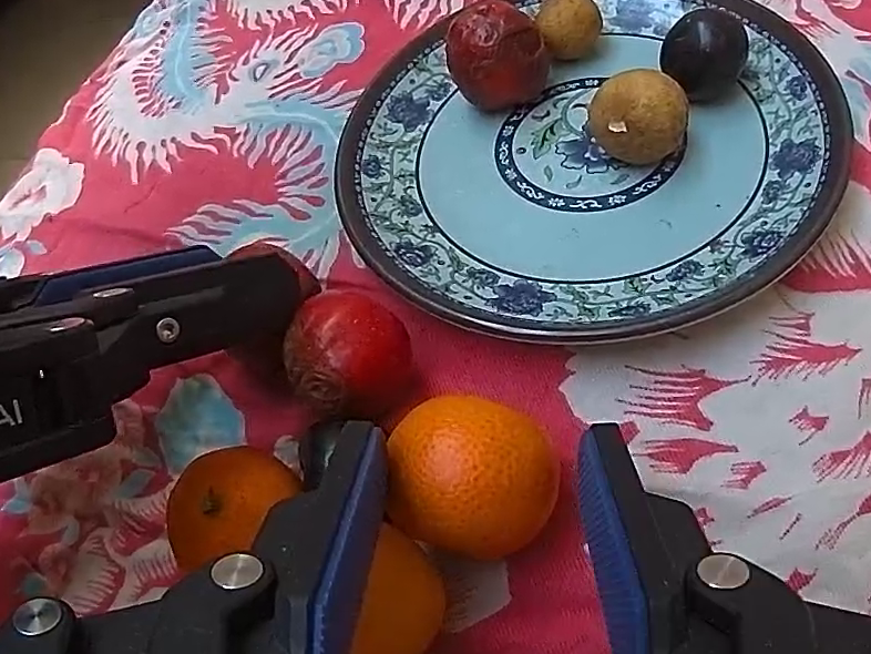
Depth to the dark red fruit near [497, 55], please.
19 cm

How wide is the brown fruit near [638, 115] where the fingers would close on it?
3 cm

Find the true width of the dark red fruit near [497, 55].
3 cm

